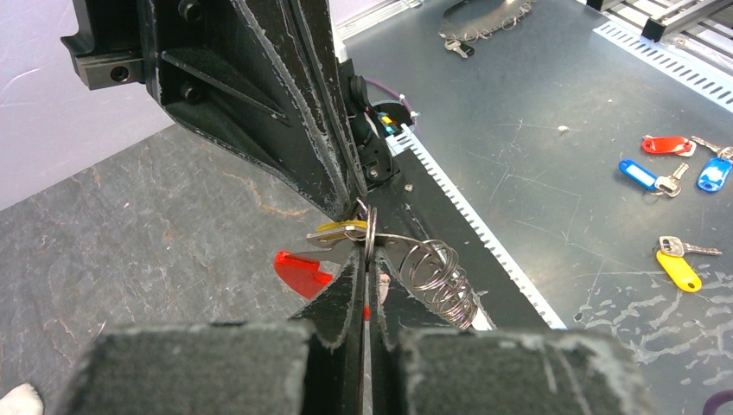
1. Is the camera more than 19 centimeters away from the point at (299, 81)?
no
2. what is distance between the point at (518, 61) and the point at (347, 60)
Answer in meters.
approximately 0.297 meters
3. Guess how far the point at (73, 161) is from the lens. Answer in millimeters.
approximately 712 millimeters
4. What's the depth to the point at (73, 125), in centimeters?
approximately 66.8 centimeters
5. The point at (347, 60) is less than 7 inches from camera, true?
no
